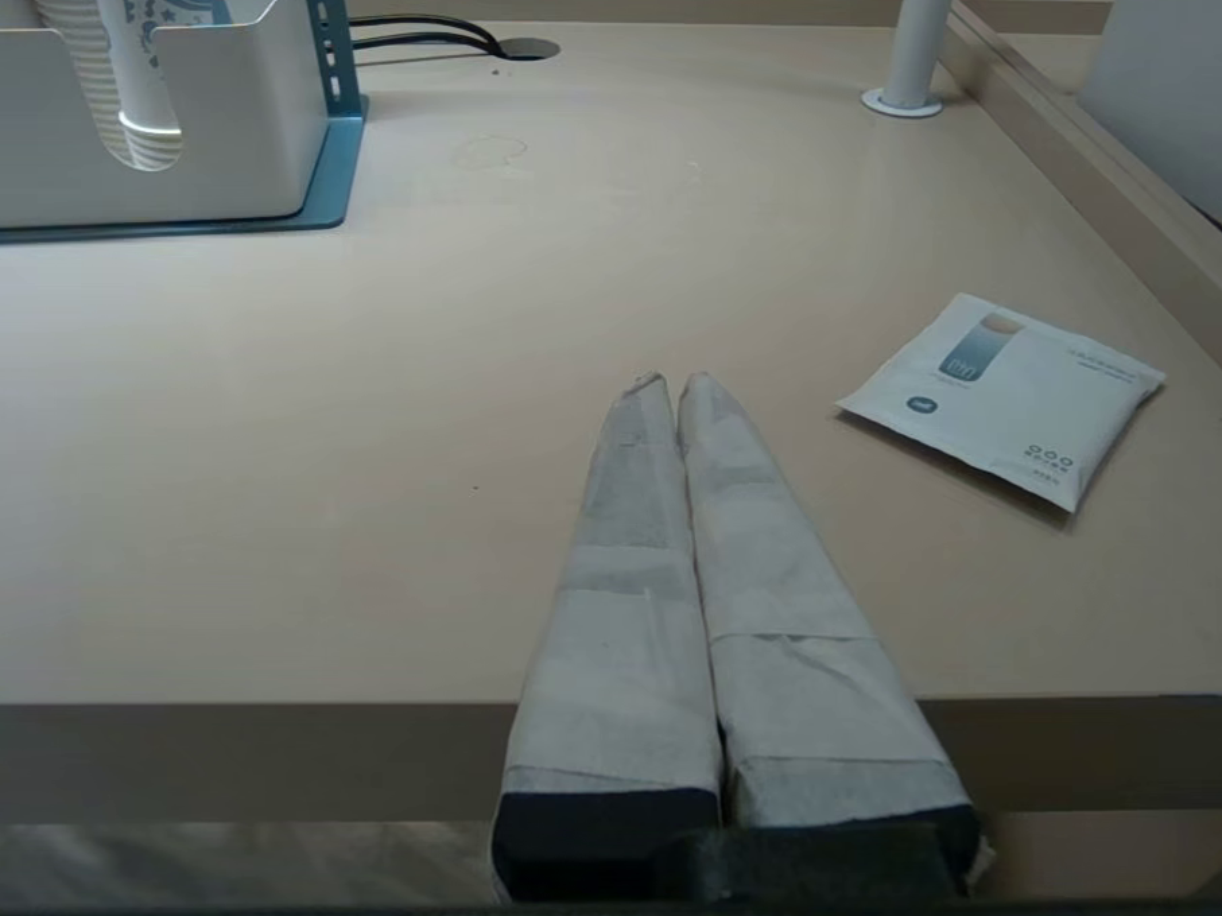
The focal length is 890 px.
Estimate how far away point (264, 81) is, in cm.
44.1
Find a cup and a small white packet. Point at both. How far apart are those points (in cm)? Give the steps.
Cup: pixel (146, 0), depth ~ 41.8 cm
Small white packet: pixel (1008, 391), depth ~ 38.3 cm
Gap across the image ~ 43.5 cm
Depth gap = 41.8 - 38.3 = 3.5 cm
Straight-line distance = sqrt(gap across the image**2 + depth gap**2) = sqrt(43.5**2 + 3.5**2) = 43.6 cm
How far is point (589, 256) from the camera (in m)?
0.474
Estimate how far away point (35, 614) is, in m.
0.296
